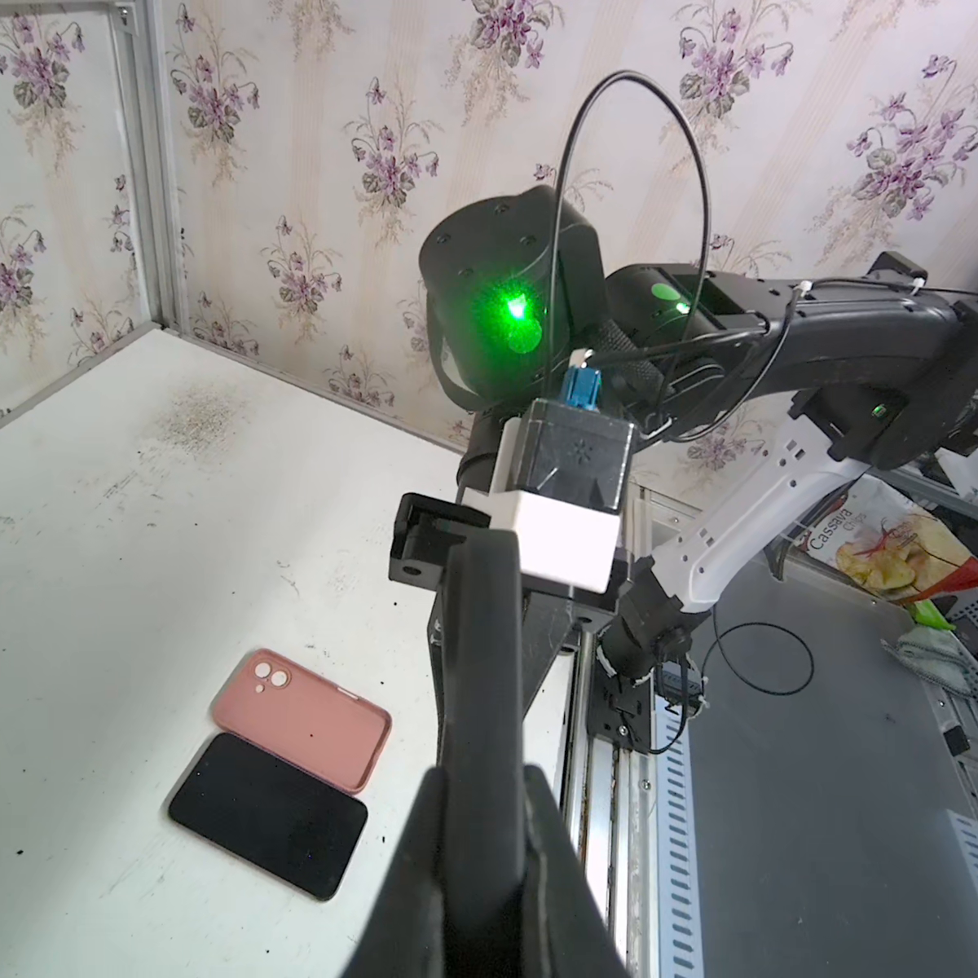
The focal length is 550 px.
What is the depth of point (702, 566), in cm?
51.6
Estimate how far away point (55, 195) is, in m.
0.653
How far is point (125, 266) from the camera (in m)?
0.792
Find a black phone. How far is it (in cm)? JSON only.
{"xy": [248, 799], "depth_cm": 44.9}
